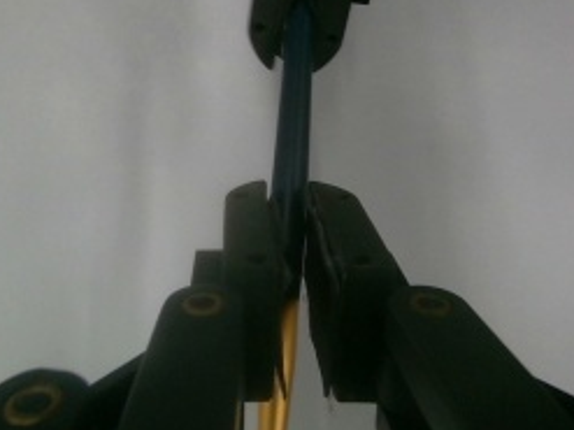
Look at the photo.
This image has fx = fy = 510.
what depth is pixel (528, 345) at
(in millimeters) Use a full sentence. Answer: Along the camera's viewing axis, pixel (528, 345) is 190 millimetres out.
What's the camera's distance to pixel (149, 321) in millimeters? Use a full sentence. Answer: The estimated depth of pixel (149, 321) from the camera is 166 millimetres.
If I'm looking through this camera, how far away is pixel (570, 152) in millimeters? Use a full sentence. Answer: Pixel (570, 152) lies at roughly 209 millimetres from the camera.
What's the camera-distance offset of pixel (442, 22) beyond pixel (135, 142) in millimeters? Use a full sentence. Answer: The distance from the camera to pixel (442, 22) exceeds that to pixel (135, 142) by 34 millimetres.
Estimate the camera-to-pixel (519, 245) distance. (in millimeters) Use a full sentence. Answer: The distance between the lens and pixel (519, 245) is 197 millimetres.
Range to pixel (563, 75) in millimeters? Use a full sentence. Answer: The range from the camera to pixel (563, 75) is 216 millimetres.
